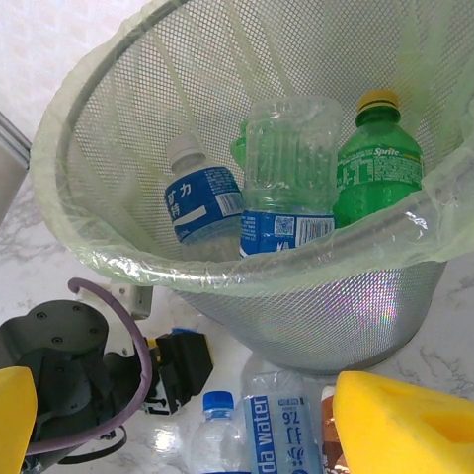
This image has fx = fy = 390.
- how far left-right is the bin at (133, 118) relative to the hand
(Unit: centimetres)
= 4 left
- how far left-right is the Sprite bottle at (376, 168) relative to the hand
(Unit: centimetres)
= 13 right
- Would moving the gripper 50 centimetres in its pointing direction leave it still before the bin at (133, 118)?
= no
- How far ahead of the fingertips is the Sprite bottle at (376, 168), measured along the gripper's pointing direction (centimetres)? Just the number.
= 19
